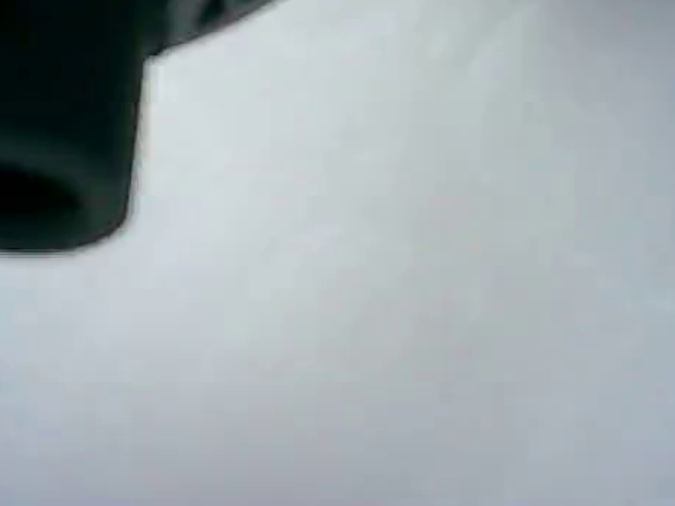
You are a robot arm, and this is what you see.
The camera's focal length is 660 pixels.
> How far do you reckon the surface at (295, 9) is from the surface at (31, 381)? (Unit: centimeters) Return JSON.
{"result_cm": 17.2}
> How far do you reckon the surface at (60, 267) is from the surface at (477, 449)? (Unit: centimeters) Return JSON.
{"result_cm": 18.1}
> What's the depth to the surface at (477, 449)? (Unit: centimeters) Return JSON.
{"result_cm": 27.6}
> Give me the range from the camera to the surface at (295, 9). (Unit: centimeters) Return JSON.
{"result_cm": 25.4}
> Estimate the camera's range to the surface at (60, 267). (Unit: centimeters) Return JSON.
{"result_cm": 24.0}
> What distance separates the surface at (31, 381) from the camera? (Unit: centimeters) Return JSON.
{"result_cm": 23.9}
